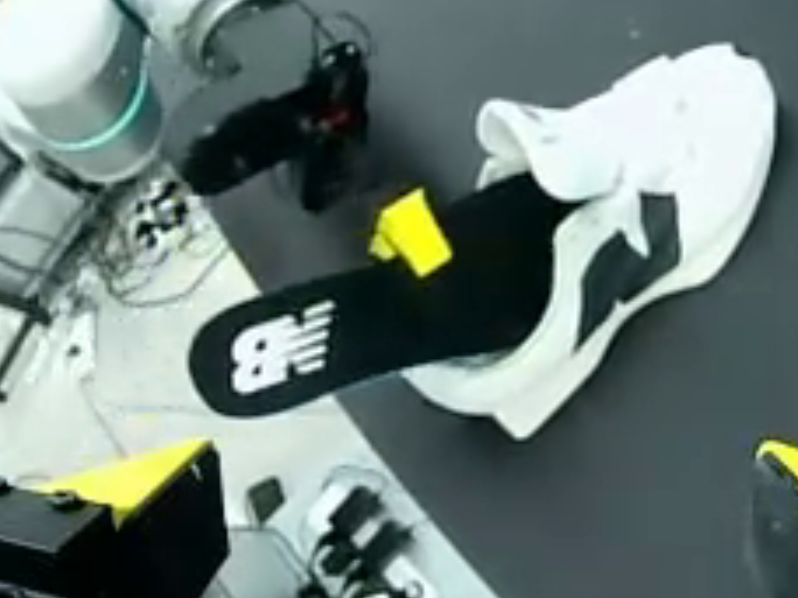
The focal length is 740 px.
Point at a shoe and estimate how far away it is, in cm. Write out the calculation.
Pixel: (663, 159)
Endpoints: (542, 423), (647, 64)
Apparent size = √((647 − 542)² + (423 − 64)²) = 374 px
True size ≈ 22.7 cm
Depth = focal length × true size ÷ apparent size = 740 × 22.7 ÷ 374 = 44.9 cm
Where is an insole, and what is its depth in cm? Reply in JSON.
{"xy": [341, 330], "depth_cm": 35.9}
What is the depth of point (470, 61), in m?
0.601
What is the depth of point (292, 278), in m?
0.588
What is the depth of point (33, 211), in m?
1.735
